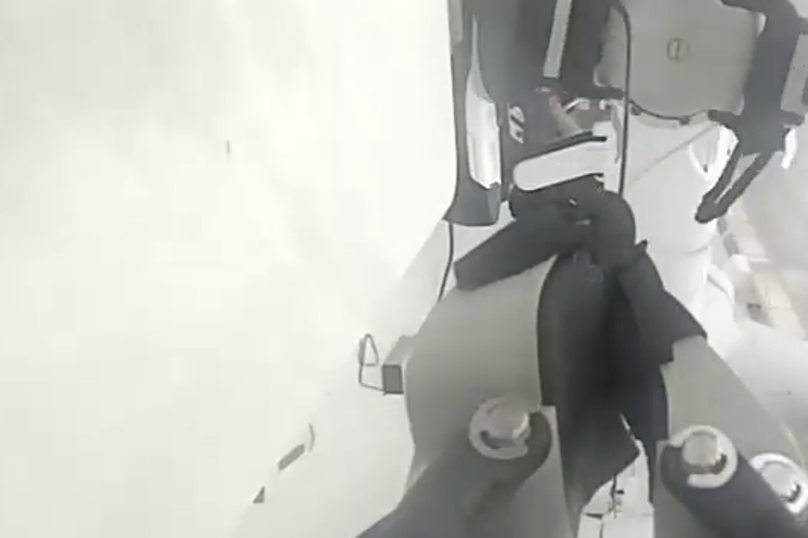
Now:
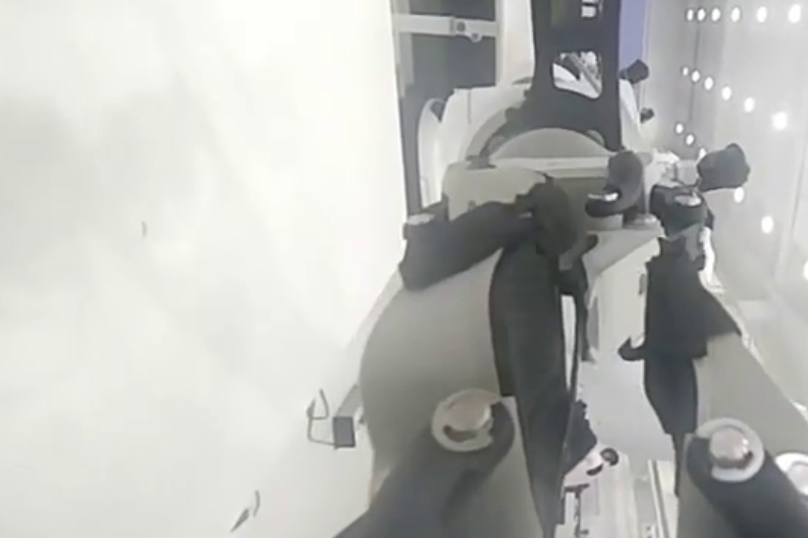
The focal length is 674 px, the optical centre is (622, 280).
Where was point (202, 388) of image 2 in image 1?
[275, 297]
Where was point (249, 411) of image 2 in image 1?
[314, 324]
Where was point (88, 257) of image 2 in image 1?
[181, 166]
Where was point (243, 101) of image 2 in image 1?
[310, 35]
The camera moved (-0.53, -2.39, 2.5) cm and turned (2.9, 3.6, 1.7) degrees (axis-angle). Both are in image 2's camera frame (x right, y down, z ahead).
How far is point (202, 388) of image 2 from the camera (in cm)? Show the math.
In image 1: (275, 297)
Lens distortion: small
Corrected for the turn = (275, 297) rotated by (-2.9, -3.6, -1.7) degrees = (220, 344)
Shift in y = 344 − 388 = -44 px
Pixels from centre = 344 − 280 = 64 px
Depth = (focal length × move down − pixels from centre × move ahead) ÷ shift = (674 × (-2.39) − 64 × 2.5) ÷ (-44) = (-1610.86 − 160) ÷ (-44) = -1770.86 ÷ (-44) = 40.2 cm
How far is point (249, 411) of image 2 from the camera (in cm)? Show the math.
In image 1: (314, 324)
Lens distortion: small
Corrected for the turn = (314, 324) rotated by (-2.9, -3.6, -1.7) degrees = (262, 370)
Shift in y = 370 − 411 = -41 px
Pixels from centre = 370 − 280 = 90 px
Depth = (focal length × move down − pixels from centre × move ahead) ÷ shift = (674 × (-2.39) − 90 × 2.5) ÷ (-41) = (-1610.86 − 225) ÷ (-41) = -1835.86 ÷ (-41) = 44.8 cm
